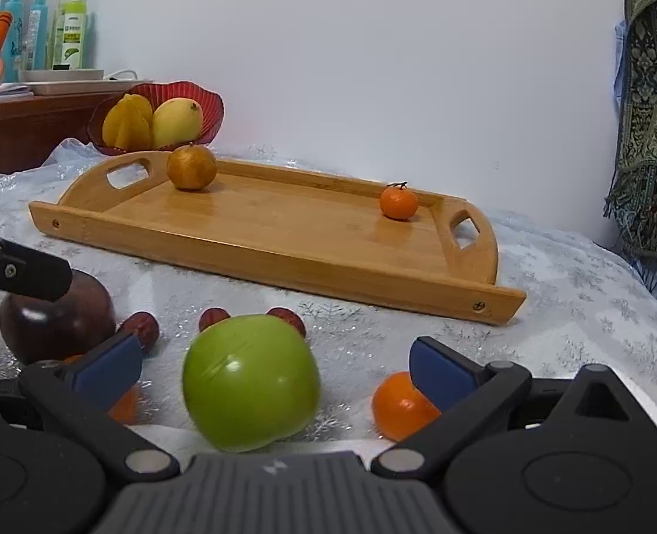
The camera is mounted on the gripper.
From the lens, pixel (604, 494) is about 47 mm away.
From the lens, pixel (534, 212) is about 730 mm away.
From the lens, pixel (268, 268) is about 280 mm away.
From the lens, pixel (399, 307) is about 279 mm away.
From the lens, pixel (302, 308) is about 270 mm away.
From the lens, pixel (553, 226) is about 728 mm away.
